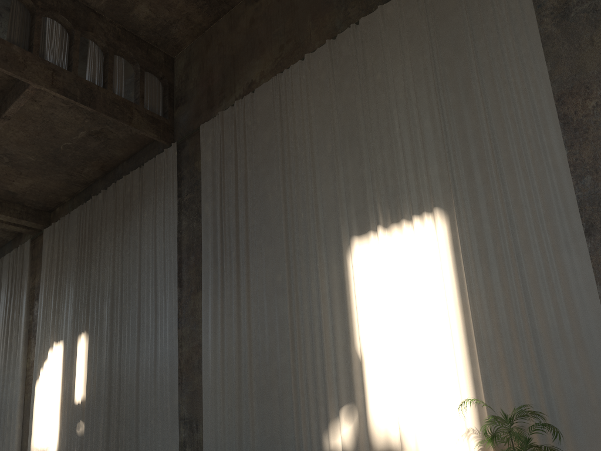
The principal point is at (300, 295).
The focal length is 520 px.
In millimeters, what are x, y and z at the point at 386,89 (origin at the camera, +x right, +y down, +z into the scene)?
(1517, -3628, 9101)

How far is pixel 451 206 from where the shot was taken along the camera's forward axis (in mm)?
7976

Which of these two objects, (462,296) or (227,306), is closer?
(462,296)

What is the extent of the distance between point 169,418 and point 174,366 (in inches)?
46.9

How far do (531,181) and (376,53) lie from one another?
13.2 feet

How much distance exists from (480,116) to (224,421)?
287 inches

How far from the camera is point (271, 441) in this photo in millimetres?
9593

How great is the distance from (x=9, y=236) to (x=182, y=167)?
1081cm

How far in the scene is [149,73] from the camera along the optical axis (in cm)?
1413

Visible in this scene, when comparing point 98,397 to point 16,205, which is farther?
point 16,205

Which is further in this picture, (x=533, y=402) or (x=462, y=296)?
(x=462, y=296)

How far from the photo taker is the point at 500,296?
23.7ft

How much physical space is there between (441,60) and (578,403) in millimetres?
5698

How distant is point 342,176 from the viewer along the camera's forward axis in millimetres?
9547

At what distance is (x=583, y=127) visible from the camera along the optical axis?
7018mm

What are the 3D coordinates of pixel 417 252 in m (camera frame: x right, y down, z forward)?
(1.85, -0.67, 8.19)

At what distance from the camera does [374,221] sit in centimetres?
890

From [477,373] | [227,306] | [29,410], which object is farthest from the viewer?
[29,410]

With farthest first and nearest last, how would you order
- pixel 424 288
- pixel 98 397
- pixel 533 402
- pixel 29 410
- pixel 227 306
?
pixel 29 410 > pixel 98 397 > pixel 227 306 > pixel 424 288 > pixel 533 402

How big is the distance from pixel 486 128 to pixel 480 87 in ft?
2.16

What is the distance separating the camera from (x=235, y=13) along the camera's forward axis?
12851 millimetres

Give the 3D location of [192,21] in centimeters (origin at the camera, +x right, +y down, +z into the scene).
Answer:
(-278, -704, 1326)

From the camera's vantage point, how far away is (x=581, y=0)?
7.31m
